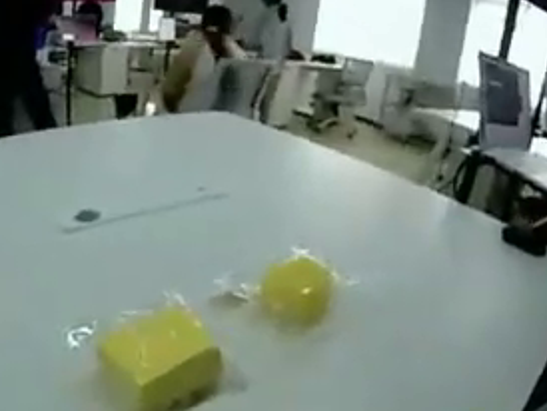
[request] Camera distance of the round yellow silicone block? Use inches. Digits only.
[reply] 17.9
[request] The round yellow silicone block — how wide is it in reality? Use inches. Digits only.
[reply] 3.0
